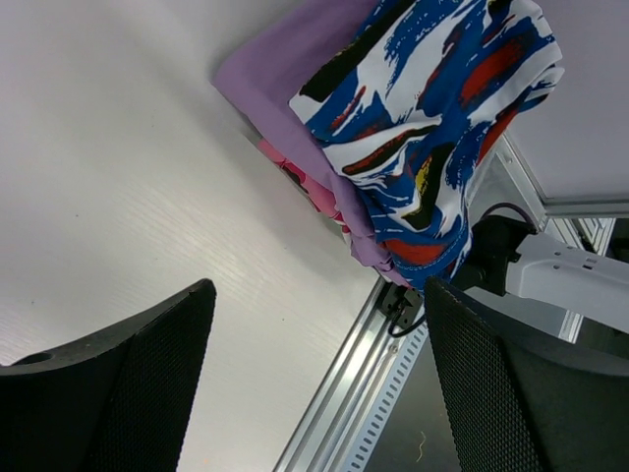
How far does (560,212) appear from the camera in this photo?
29.18 inches

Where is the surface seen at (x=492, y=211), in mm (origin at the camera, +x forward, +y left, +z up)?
(669, -301, 45)

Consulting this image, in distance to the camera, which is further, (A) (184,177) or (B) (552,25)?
(B) (552,25)

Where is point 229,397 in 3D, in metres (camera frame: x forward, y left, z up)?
(0.397, 0.094, -0.166)

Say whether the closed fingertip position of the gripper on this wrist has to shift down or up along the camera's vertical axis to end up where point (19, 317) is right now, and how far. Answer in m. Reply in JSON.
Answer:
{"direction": "down", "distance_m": 0.043}

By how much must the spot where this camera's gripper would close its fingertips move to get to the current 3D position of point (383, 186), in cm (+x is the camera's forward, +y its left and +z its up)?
(16.3, -5.3, 6.0)

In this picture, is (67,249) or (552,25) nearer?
(67,249)

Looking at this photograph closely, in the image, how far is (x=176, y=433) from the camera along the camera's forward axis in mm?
110

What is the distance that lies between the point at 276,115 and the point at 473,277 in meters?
0.278

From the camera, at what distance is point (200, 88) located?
14.64 inches

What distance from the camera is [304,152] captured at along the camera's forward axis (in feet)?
1.127

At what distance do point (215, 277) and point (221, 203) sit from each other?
0.246ft

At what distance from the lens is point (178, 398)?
11.1 centimetres

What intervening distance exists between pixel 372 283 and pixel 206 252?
22.6 centimetres

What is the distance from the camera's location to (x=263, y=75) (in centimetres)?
34.4

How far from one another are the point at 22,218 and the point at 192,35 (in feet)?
0.723

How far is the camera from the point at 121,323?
10.0 centimetres

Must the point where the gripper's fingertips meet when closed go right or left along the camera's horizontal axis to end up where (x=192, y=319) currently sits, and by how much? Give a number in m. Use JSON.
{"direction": "left", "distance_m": 0.039}

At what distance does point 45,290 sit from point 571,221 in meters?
0.937

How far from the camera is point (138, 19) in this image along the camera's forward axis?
33.9 centimetres

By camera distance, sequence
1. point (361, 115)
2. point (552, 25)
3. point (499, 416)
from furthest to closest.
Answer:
point (552, 25)
point (361, 115)
point (499, 416)

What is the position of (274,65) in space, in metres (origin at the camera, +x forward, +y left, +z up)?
(0.345, 0.041, 0.155)

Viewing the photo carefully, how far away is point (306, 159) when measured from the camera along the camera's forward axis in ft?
1.137

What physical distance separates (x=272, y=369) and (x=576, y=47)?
0.567 m

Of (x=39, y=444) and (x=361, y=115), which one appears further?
(x=361, y=115)

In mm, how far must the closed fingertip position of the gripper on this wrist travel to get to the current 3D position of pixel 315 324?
319

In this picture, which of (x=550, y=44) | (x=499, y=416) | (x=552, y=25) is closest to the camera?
(x=499, y=416)
